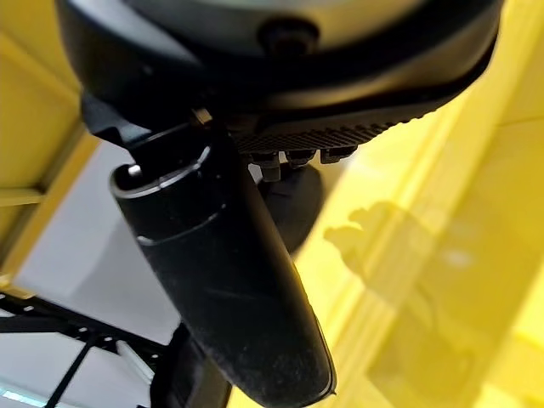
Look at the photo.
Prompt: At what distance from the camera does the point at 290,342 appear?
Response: 78 mm

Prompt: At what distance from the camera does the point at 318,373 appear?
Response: 86 mm

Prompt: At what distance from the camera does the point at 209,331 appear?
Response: 74 mm

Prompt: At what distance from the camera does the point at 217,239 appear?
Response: 65 mm

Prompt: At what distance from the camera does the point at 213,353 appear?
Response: 77 mm

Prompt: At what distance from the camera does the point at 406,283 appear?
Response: 234 mm

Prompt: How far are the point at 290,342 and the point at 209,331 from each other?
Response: 24 mm

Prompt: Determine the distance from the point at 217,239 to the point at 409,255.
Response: 220 mm

